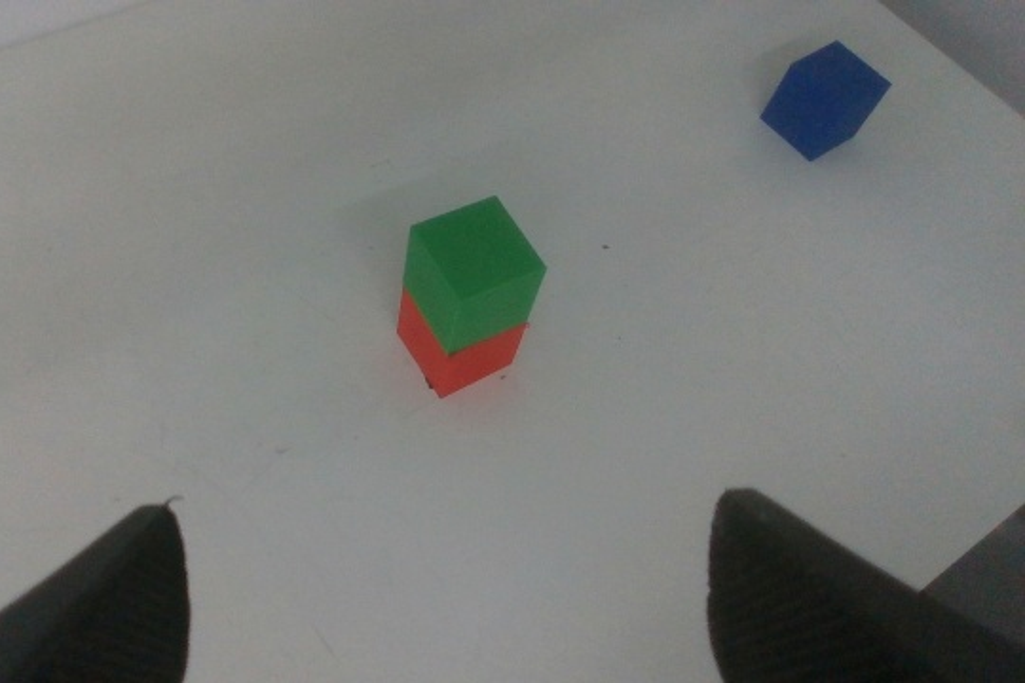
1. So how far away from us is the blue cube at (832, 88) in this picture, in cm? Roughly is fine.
Roughly 57 cm.
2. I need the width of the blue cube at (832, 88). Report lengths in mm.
Roughly 61 mm.
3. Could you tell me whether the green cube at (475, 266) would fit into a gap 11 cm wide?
Yes.
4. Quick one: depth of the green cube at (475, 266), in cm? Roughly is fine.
Roughly 41 cm.
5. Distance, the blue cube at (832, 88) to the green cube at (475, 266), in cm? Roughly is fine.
Roughly 32 cm.
